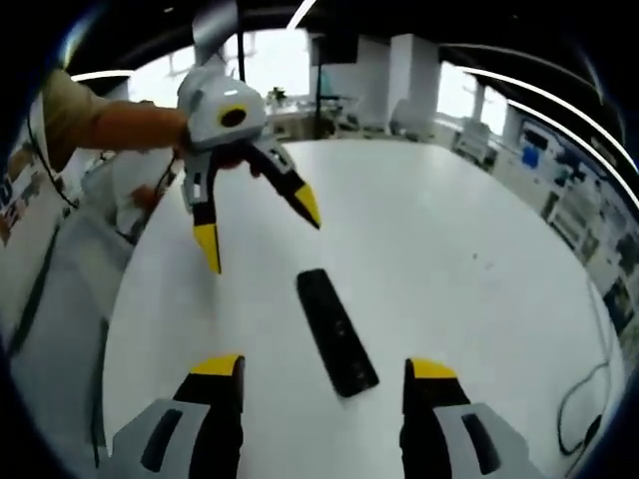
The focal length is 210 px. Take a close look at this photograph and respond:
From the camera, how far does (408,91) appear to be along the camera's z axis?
227.2 centimetres

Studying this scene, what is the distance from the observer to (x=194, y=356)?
7.37 inches

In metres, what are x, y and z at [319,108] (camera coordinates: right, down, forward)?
(-0.022, -1.287, 1.520)

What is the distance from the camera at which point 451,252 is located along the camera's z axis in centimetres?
31.1

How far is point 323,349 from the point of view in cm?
19.8

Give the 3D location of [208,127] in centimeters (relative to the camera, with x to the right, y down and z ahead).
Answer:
(-10.2, -11.5, 14.4)

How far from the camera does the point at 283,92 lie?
84.73 inches

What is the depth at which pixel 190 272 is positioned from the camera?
270 mm

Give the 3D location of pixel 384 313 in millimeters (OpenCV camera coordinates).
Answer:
(75, 69, 237)

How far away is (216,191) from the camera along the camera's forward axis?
44.3 cm

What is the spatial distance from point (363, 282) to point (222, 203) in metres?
0.330

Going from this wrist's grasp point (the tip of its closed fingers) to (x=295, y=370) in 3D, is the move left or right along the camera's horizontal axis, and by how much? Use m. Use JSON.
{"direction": "left", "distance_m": 0.038}

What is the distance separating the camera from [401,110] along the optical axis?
1.770m

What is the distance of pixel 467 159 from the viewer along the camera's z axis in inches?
79.32

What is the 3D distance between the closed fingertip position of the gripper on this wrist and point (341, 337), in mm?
77

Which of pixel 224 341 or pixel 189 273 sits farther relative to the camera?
pixel 189 273

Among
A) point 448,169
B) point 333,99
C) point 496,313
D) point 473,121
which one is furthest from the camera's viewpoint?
point 473,121

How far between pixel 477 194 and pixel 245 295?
662mm

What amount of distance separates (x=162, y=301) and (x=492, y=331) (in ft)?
1.516

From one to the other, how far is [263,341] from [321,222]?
0.719ft

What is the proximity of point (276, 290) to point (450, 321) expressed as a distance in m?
0.228

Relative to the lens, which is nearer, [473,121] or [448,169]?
[448,169]

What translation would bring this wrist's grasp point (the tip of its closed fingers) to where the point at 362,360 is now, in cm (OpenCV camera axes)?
(2.8, 4.6, 5.5)

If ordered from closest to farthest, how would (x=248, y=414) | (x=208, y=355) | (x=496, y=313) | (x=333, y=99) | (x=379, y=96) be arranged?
1. (x=248, y=414)
2. (x=208, y=355)
3. (x=496, y=313)
4. (x=333, y=99)
5. (x=379, y=96)

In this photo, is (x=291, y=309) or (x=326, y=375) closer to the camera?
(x=326, y=375)

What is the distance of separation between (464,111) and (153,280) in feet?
14.513

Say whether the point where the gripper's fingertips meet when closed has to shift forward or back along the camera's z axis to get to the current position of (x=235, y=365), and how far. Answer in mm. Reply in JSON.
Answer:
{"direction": "back", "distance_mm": 38}
